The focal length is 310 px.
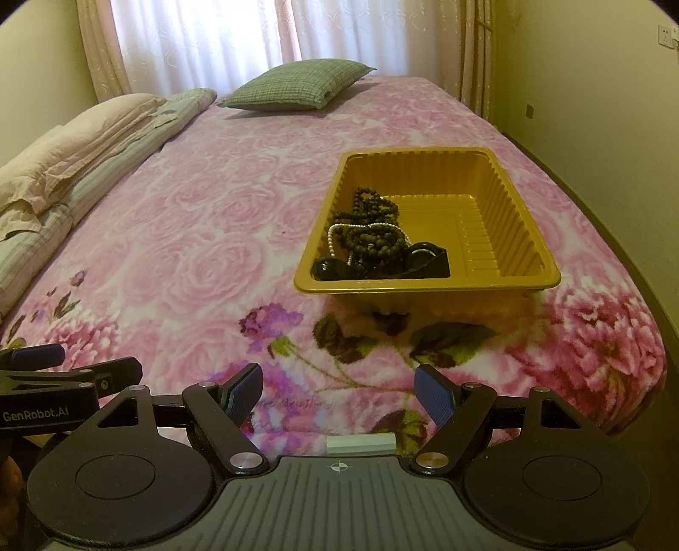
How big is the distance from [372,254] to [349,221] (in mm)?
67

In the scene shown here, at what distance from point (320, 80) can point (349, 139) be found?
377mm

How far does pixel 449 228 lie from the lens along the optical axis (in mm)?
358

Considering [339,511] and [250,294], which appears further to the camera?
[250,294]

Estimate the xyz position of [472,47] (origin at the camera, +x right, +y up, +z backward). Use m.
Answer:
(0.808, 1.484, -1.368)

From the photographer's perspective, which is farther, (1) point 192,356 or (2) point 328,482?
(1) point 192,356

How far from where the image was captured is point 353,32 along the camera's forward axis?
1378 millimetres

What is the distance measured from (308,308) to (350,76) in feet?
3.17

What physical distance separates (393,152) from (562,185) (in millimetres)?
1571

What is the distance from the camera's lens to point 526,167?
464 millimetres

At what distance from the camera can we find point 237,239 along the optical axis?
400 mm

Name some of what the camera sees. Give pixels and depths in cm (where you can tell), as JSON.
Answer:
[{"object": "green checked pillow", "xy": [297, 85], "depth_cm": 81.1}, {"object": "wall", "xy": [594, 85]}, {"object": "yellow plastic tray", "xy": [522, 212], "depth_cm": 25.7}]

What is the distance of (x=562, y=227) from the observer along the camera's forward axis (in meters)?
0.34

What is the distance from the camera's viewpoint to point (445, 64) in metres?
1.50

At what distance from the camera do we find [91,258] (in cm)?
43.3

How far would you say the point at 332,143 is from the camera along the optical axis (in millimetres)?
630

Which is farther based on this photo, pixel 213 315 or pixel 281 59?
pixel 281 59

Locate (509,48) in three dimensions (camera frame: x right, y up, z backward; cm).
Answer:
(110.7, 158.5, -136.9)
